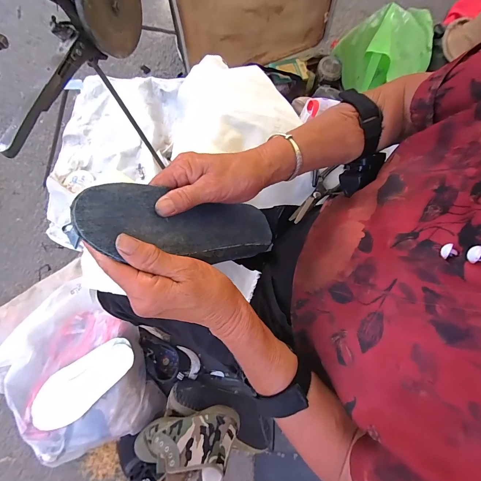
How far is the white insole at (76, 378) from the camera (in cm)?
65.2
